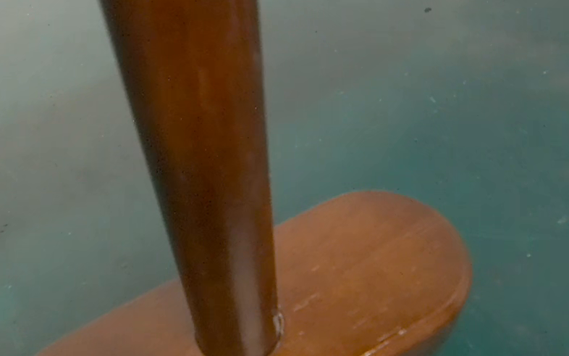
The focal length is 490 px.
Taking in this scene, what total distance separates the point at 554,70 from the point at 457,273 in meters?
0.112

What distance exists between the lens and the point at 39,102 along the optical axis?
0.676 feet

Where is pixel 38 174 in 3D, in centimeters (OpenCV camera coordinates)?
(-9.4, -0.2, 17.4)

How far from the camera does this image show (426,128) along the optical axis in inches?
7.19

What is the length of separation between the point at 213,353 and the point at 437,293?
53mm

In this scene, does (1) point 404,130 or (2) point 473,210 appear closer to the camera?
(2) point 473,210

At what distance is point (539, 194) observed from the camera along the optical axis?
0.525 feet

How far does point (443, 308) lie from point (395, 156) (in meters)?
0.067

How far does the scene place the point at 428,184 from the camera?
6.46 inches

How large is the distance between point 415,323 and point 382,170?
6.4 centimetres

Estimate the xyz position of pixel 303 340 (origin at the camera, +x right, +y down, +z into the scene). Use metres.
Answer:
(0.004, 0.035, 0.110)

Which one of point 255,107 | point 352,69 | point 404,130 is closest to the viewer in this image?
point 255,107

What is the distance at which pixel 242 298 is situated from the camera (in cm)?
8.9

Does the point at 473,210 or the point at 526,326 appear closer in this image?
the point at 526,326

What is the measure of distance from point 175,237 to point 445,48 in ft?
0.547

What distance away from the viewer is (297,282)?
12.1 centimetres

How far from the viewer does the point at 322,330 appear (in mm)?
111

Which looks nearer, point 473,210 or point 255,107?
point 255,107

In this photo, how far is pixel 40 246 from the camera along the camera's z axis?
5.87 inches

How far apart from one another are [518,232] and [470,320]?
0.032m

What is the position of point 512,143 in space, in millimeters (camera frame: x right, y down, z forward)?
(71, -9, 176)

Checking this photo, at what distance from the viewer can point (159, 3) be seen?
2.15 inches

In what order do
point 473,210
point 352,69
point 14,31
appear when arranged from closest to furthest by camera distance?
point 473,210
point 352,69
point 14,31
